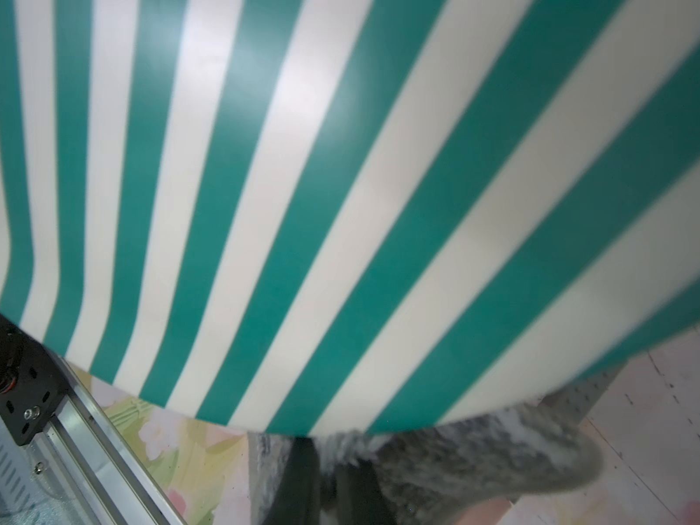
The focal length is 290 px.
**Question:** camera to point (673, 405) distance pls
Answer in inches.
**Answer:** Close to 8.0 inches.

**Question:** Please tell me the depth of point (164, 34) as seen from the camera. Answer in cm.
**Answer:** I'd estimate 4.3 centimeters.

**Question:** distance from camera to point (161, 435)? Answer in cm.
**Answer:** Approximately 26.3 centimeters.

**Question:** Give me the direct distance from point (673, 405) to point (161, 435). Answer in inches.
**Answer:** They're about 15.2 inches apart.

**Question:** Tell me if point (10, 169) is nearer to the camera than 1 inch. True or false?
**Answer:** False.

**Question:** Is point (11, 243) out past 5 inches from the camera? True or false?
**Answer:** False.

